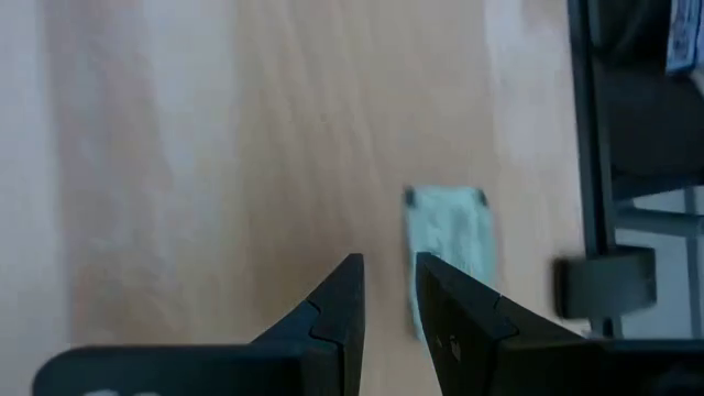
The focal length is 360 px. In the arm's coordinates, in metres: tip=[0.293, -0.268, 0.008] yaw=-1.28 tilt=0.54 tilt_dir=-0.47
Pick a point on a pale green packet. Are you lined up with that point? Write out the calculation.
Pale green packet: at (450, 235)
Going straight down, the gripper lands at: (367, 258)
Offset right in the picture ≈ 0.034 m
Offset up in the picture ≈ 0.006 m
Picture right, in the arm's axes = (cos(yaw), sin(yaw)) = (cos(-1.28), sin(-1.28)) = (0.287, -0.958)
Picture up, in the arm's axes = (-sin(yaw), cos(yaw)) = (0.958, 0.287)
Move = offset right × picture right + offset up × picture up = 0.034 × (0.287, -0.958) + 0.006 × (0.958, 0.287) = (0.016, -0.031) m
New position = tip + move = (0.293, -0.268) + (0.016, -0.031) = (0.309, -0.299) m
Length of the move = √(0.016² + (-0.031)²) = 0.035 m
Lined up (within 0.02 m)? 0.035 ≥ 0.02, so no
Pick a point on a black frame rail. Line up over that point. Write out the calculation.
Black frame rail: at (594, 165)
Going straight down, the gripper lands at: (367, 258)
Offset right in the picture ≈ 0.114 m
Offset up in the picture ≈ 0.038 m
Picture right, in the arm's axes = (cos(yaw), sin(yaw)) = (cos(-1.28), sin(-1.28)) = (0.287, -0.958)
Picture up, in the arm's axes = (-sin(yaw), cos(yaw)) = (0.958, 0.287)
Move = offset right × picture right + offset up × picture up = 0.114 × (0.287, -0.958) + 0.038 × (0.958, 0.287) = (0.069, -0.098) m
New position = tip + move = (0.293, -0.268) + (0.069, -0.098) = (0.362, -0.366) m
Length of the move = √(0.069² + (-0.098)²) = 0.120 m
Already lined up (within 0.02 m)? 0.120 ≥ 0.02, so no
